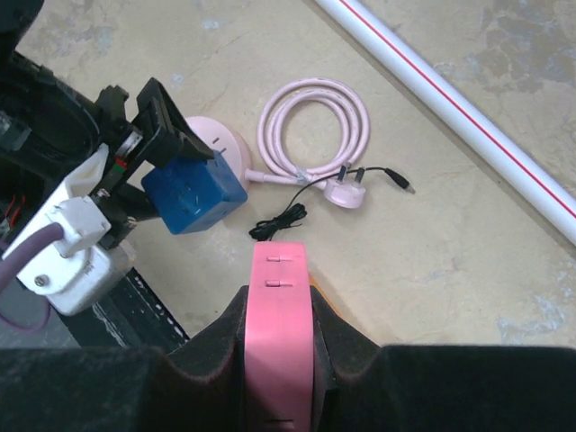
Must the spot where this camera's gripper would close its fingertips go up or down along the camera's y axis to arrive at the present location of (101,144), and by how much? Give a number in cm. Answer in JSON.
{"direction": "up", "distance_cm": 6.9}

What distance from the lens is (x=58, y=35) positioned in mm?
466

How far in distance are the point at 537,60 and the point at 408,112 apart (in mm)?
116

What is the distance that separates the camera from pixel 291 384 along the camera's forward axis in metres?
0.089

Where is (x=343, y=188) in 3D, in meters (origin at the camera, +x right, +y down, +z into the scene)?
(0.053, -0.026, 0.375)

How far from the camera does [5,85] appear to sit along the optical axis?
203mm

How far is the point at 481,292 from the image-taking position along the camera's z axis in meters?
0.350

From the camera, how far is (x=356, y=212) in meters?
0.379

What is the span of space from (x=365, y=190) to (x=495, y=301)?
0.153 m

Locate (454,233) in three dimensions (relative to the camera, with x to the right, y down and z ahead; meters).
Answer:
(0.152, 0.016, 0.357)

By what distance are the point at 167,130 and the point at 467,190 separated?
26.7 cm

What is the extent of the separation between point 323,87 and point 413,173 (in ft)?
0.399

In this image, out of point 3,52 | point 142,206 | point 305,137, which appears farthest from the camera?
point 305,137

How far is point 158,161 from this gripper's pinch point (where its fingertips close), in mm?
127

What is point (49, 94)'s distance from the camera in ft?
0.713

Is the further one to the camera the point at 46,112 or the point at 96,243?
the point at 46,112

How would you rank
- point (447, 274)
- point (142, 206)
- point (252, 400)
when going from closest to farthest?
point (252, 400) → point (142, 206) → point (447, 274)

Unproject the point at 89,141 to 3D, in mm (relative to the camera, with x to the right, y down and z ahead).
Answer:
(-117, -44, 230)

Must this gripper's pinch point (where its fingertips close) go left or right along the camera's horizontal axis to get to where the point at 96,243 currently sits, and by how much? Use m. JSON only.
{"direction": "left", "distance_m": 0.085}

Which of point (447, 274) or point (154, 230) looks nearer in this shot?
point (447, 274)

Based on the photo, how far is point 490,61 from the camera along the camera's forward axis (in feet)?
1.153

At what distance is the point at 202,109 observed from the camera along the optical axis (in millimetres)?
419

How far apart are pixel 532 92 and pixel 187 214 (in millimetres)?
318

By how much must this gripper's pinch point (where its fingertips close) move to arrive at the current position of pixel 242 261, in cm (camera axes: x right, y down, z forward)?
(-4.4, 1.9, 25.9)

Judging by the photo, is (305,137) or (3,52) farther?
(305,137)

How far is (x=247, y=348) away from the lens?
0.086m

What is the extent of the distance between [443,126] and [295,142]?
0.457 feet
